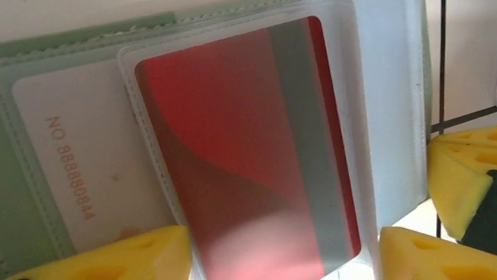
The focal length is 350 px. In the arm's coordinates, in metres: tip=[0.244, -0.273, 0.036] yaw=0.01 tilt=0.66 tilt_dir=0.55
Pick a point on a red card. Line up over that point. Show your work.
Red card: at (246, 157)
Spot straight below the gripper: (252, 218)
Offset right in the image ≈ -0.002 m
Offset up in the image ≈ 0.020 m
Image right, in the arm's axes = (cos(yaw), sin(yaw)) = (cos(0.01), sin(0.01)) = (1.000, 0.010)
Image up, in the arm's axes = (-sin(yaw), cos(yaw)) = (-0.010, 1.000)
Move = offset right × image right + offset up × image up = -0.002 × (1.000, 0.010) + 0.020 × (-0.010, 1.000) = (-0.002, 0.020) m
Goal = tip + move = (0.244, -0.273) + (-0.002, 0.020) = (0.242, -0.253) m
Distance to move = √((-0.002)² + 0.020²) = 0.02010 m
Lined up to begin with (within 0.02 m)? 0.02010 ≥ 0.02, so no
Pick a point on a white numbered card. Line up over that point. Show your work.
White numbered card: at (79, 157)
Spot straight below the gripper: (252, 218)
Offset right in the image ≈ -0.045 m
Offset up in the image ≈ 0.024 m
Image right, in the arm's axes = (cos(yaw), sin(yaw)) = (cos(0.01), sin(0.01)) = (1.000, 0.010)
Image up, in the arm's axes = (-sin(yaw), cos(yaw)) = (-0.010, 1.000)
Move = offset right × image right + offset up × image up = -0.045 × (1.000, 0.010) + 0.024 × (-0.010, 1.000) = (-0.045, 0.024) m
Goal = tip + move = (0.244, -0.273) + (-0.045, 0.024) = (0.199, -0.249) m
Distance to move = √((-0.045)² + 0.024²) = 0.051 m
Lined up to begin with (within 0.02 m)? 0.051 ≥ 0.02, so no
